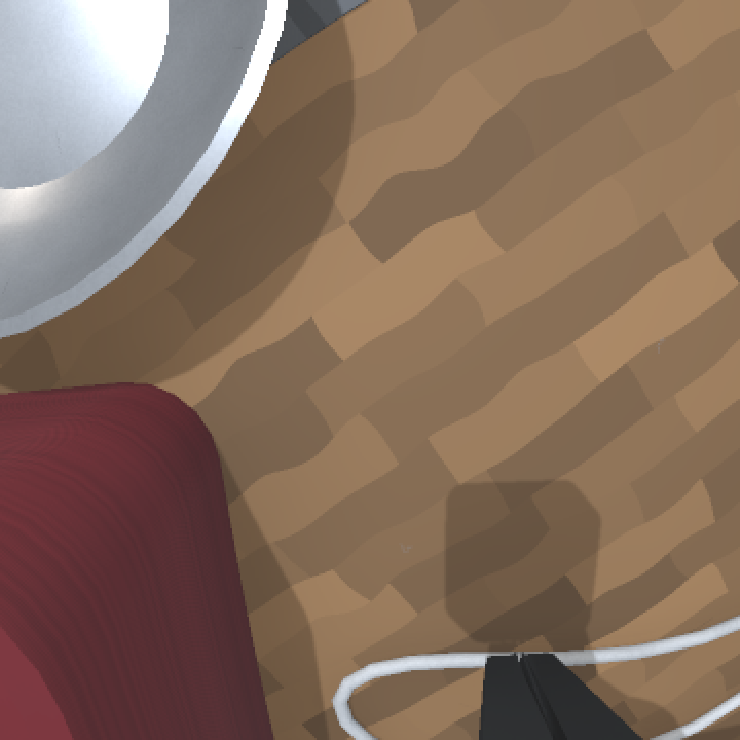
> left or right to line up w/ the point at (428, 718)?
Left
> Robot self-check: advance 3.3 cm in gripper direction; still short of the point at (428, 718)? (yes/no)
No
